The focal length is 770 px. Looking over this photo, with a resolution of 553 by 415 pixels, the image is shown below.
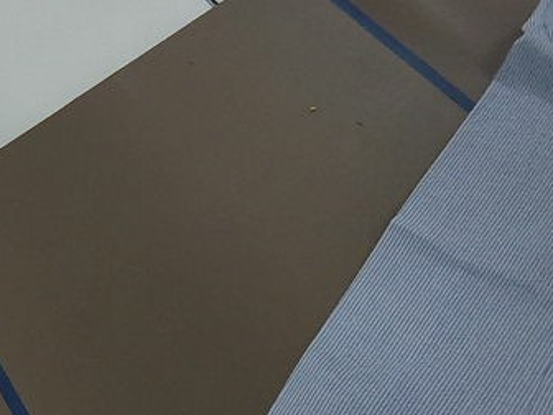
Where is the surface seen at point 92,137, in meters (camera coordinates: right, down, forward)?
(-0.152, -0.058, 0.626)

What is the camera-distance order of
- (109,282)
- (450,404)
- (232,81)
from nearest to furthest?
(450,404) < (109,282) < (232,81)

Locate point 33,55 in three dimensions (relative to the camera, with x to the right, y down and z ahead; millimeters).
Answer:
(-264, -166, 818)

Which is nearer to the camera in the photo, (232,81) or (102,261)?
(102,261)

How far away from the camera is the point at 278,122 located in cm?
61.5

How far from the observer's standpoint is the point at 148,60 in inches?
26.03

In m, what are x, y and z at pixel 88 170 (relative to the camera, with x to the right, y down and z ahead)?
(-0.152, -0.030, 0.610)

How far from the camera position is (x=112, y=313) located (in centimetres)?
54.4

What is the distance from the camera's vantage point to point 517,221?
0.551 m

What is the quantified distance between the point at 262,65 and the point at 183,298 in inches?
8.52

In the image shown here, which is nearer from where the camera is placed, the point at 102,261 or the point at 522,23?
the point at 102,261

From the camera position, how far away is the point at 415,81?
2.037 ft

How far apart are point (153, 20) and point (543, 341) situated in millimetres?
526

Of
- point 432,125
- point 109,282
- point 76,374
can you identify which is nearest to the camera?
point 76,374

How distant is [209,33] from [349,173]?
18.8 cm

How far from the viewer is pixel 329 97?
0.622m

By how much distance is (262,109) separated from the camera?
62.2 centimetres

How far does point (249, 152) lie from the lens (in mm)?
603

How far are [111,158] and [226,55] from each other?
5.27 inches

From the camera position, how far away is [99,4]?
33.33 inches

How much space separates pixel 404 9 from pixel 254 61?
0.431 ft

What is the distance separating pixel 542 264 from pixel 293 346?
17.5 cm
